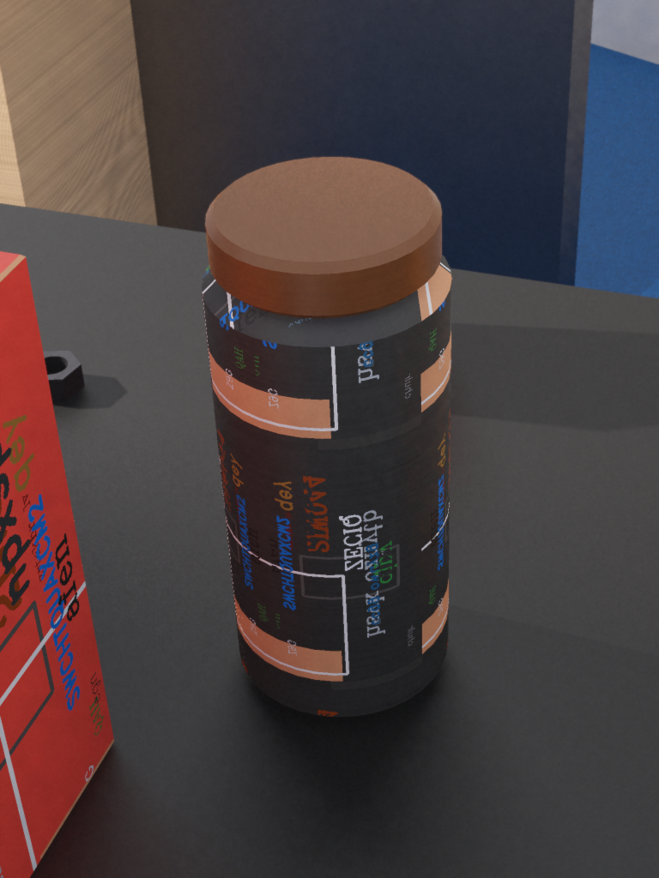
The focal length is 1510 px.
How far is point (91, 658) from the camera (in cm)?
40.2
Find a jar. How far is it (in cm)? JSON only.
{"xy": [333, 428], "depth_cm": 36.3}
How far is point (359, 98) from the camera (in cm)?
204.6
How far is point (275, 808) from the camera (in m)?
0.406
